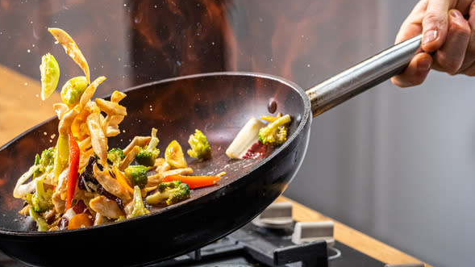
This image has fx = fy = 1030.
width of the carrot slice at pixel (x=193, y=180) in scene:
10 millimetres
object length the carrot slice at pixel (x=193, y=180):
44 millimetres
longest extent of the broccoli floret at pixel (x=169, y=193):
35 millimetres
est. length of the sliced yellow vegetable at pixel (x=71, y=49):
53 millimetres
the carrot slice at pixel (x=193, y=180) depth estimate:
837 millimetres
